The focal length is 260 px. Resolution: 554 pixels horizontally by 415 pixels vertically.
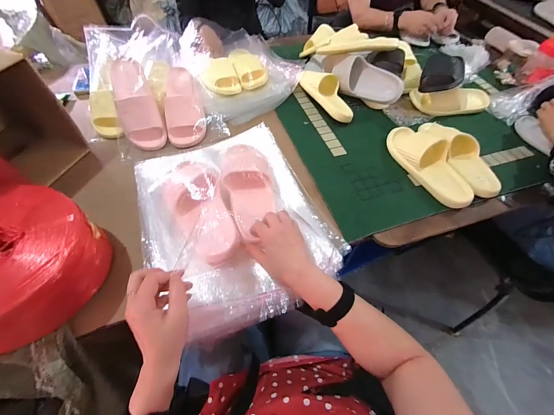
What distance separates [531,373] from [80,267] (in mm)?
1656

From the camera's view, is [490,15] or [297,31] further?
[297,31]

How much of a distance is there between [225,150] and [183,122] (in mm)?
209

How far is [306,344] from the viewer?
1.879 ft

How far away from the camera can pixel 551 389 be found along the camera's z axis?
107.4 cm

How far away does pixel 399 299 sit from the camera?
50.88 inches

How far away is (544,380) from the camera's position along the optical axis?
109.0 cm

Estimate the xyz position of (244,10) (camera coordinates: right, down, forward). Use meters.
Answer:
(-0.141, -0.856, 1.141)

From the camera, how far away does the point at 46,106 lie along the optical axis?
605 millimetres

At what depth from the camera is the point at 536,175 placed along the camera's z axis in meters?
0.733

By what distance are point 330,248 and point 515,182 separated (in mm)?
598

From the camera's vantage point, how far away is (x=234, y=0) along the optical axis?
1104 millimetres

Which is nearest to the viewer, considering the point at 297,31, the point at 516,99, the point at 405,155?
the point at 405,155

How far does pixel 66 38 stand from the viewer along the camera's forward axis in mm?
1170

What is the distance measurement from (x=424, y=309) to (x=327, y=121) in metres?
1.042

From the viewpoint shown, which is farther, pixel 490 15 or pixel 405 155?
pixel 490 15

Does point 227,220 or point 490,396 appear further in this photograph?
point 490,396

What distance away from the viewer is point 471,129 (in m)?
0.840

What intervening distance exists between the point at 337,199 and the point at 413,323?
3.112 ft

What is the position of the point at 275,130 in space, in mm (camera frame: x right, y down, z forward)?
(-5, -224, 764)

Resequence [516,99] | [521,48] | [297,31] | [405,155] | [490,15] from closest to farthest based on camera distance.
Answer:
[405,155]
[516,99]
[521,48]
[490,15]
[297,31]

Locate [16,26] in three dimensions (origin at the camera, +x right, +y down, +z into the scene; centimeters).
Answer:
(-100.5, -70.1, 101.7)

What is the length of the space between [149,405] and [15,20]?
1.495m
